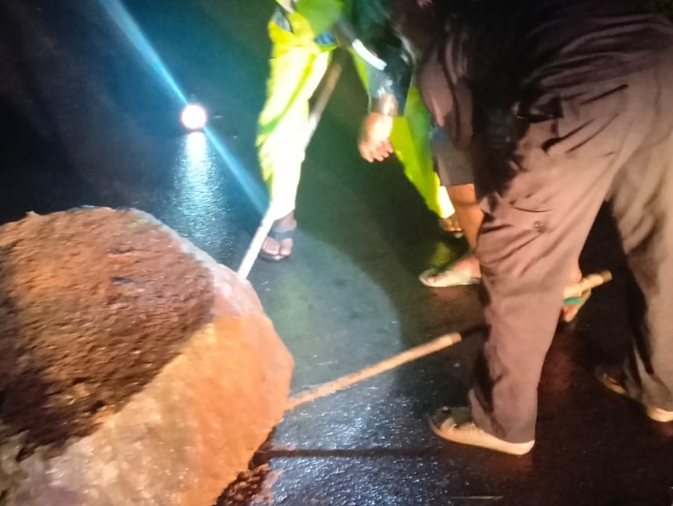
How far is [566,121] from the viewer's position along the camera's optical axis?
2359 millimetres

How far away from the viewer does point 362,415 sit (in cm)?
318

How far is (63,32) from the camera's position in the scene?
565 cm

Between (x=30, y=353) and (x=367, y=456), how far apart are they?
3.69ft

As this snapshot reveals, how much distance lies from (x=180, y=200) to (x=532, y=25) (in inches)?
85.9

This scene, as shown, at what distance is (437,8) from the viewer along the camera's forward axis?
256cm

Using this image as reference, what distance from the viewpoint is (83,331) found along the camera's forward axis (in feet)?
8.73

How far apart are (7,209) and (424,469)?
2.18 metres

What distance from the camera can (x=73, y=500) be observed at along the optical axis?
7.87 feet

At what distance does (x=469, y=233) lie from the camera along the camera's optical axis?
3544mm

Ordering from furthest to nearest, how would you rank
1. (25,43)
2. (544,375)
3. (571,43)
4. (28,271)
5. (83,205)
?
(25,43) > (83,205) > (544,375) > (28,271) > (571,43)

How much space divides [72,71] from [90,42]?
45 cm

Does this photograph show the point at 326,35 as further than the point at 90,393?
Yes

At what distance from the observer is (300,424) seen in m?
3.11

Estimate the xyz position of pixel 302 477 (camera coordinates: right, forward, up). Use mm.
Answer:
(-110, 2922, -702)

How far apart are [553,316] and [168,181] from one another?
84.9 inches

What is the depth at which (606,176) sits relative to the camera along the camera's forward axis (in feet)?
8.36

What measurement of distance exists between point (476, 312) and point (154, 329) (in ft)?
4.83

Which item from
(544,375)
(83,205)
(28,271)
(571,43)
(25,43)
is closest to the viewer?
(571,43)

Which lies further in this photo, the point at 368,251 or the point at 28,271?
the point at 368,251

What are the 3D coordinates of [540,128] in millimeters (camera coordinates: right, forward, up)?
(517, 2377, 318)

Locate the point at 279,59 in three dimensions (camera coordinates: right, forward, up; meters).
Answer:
(-0.22, 3.52, 0.75)

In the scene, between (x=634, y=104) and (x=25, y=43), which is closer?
(x=634, y=104)
